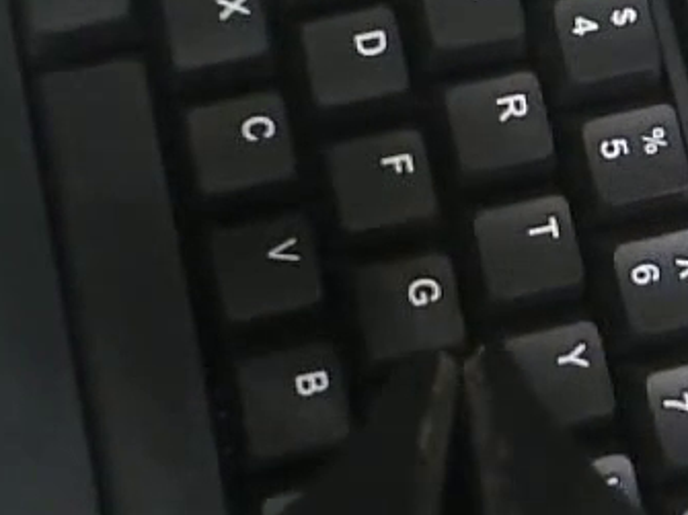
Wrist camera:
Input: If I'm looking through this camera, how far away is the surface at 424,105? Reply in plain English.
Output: Somewhere near 15.0 cm.
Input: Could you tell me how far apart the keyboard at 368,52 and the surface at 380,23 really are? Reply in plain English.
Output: Straight line: 0.5 cm.
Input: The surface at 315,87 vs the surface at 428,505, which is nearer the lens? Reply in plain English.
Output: Closer: the surface at 428,505
